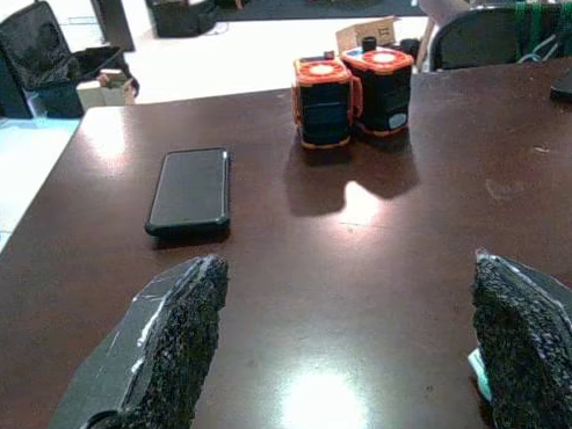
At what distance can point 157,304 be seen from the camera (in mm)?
86

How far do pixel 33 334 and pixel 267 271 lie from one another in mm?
183

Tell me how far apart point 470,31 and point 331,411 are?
95.5 centimetres

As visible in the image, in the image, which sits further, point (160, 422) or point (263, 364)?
point (263, 364)

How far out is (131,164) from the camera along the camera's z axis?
0.568m

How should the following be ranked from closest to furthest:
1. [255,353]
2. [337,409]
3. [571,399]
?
[571,399]
[337,409]
[255,353]

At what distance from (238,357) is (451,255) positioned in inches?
7.56

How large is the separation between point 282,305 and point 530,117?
0.422 metres

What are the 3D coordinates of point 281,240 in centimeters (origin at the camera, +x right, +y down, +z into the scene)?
(-0.3, 2.2, 42.2)

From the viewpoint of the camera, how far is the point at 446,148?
53.1cm

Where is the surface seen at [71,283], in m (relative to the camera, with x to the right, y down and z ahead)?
(-0.179, 0.058, 0.400)

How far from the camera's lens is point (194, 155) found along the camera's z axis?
53.8 centimetres

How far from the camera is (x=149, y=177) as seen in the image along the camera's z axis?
1.761 feet

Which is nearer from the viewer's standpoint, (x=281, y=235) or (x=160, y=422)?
(x=160, y=422)

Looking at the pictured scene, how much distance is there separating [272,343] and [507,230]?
0.231 metres

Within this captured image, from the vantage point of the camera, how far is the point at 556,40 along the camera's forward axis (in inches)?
36.32

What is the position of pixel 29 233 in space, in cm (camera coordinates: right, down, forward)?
(-25.1, 1.8, 46.8)

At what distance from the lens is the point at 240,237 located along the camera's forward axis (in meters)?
0.432

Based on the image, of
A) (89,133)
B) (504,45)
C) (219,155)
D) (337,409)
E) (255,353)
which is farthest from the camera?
(504,45)

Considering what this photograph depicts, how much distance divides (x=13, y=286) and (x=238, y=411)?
23.9 centimetres

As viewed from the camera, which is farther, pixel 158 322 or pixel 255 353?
pixel 255 353

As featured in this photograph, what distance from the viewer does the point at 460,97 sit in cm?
64.3

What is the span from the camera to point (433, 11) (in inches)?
49.54
